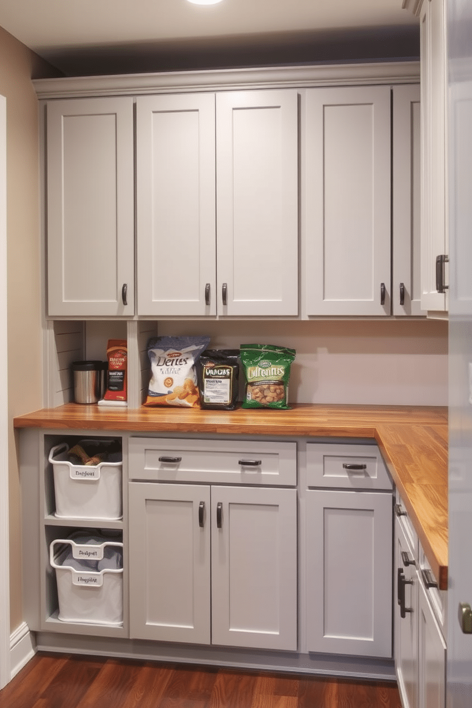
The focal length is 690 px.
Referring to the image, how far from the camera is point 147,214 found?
2999 mm

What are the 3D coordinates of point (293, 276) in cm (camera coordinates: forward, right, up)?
(294, 24, 33)

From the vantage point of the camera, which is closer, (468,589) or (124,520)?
(468,589)

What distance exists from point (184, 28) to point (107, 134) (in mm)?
558

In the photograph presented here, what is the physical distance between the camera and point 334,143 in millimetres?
2886

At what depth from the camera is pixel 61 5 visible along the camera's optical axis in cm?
254

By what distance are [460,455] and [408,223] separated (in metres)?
1.93

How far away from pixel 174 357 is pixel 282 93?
125 cm

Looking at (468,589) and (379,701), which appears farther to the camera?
(379,701)

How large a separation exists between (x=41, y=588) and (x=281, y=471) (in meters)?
1.13

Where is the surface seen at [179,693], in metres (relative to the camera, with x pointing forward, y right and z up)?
(2.63, -0.21, -1.28)

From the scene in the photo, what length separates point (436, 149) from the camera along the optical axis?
6.76ft

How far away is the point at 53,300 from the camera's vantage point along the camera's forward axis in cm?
308

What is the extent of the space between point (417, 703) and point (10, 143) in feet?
8.05

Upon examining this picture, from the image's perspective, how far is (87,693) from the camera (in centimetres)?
261

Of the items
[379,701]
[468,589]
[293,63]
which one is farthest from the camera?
[293,63]

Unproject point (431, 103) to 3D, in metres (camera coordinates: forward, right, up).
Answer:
(2.17, 0.62, 0.79)

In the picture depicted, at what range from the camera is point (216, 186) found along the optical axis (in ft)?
9.69

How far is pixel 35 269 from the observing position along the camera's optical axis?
3032 millimetres

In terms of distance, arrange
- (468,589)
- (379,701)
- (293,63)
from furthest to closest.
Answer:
(293,63)
(379,701)
(468,589)

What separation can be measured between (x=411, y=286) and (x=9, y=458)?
1.80 meters

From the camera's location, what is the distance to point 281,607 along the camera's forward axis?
2.78m

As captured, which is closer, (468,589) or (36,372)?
(468,589)
